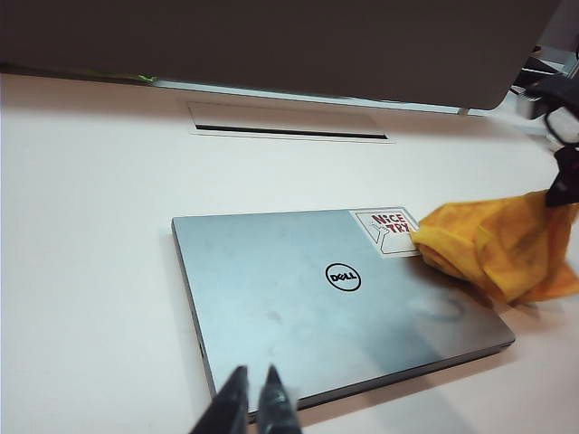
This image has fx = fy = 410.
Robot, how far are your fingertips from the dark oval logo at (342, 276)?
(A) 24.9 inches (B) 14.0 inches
(B)
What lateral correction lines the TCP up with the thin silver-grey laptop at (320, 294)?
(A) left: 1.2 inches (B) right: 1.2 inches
(B)
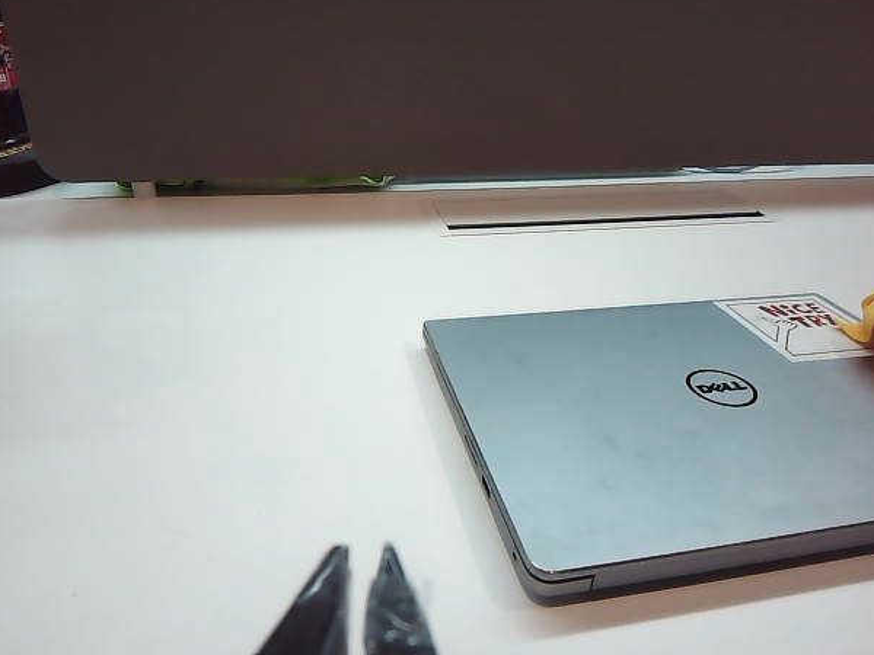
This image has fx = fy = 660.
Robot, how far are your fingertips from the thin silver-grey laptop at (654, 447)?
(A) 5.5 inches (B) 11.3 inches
(B)
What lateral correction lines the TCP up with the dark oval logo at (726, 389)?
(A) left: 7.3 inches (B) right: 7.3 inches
(B)
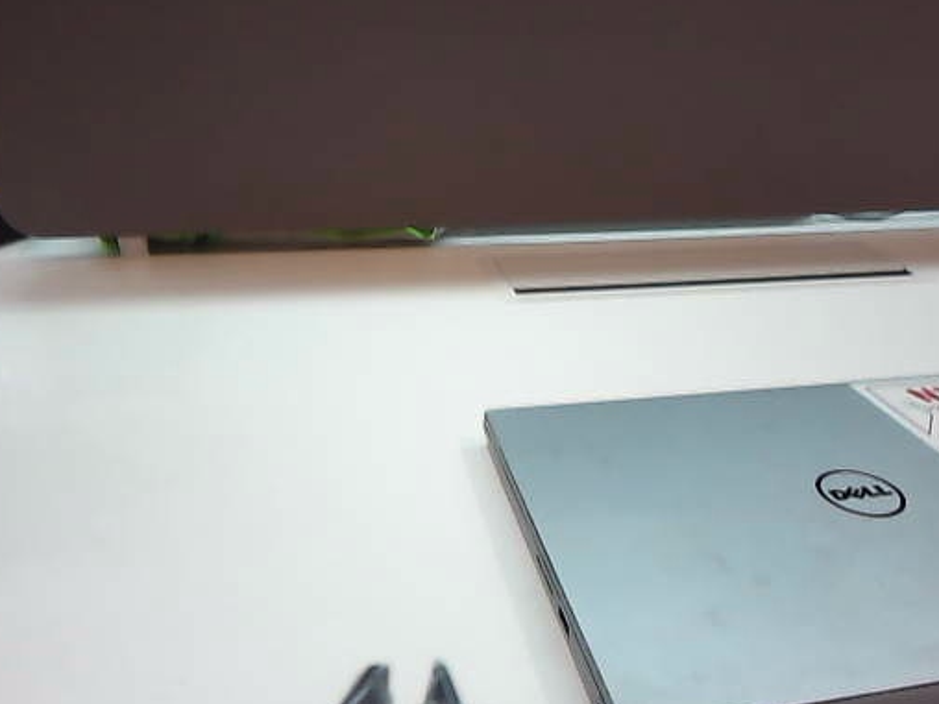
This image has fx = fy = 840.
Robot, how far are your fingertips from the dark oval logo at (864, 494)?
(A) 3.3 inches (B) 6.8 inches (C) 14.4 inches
(C)
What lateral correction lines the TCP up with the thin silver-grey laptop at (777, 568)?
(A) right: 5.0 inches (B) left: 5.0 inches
(A)
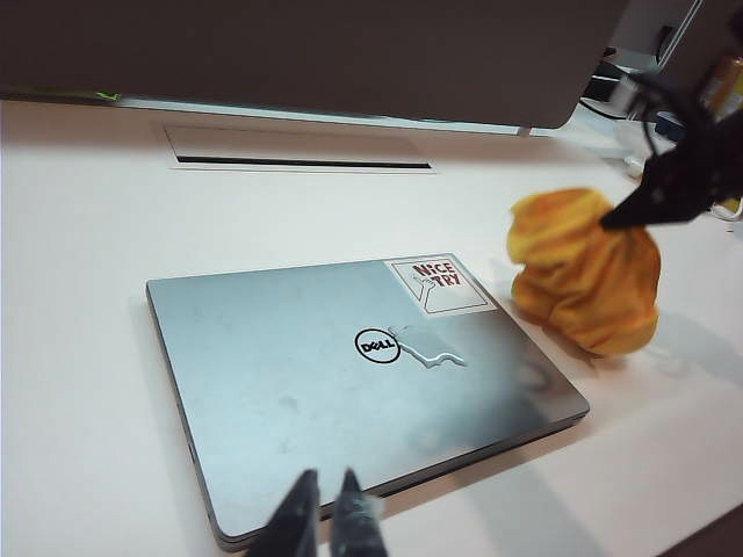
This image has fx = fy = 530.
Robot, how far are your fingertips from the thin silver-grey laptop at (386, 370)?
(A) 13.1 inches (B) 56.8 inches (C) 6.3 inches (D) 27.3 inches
(A)
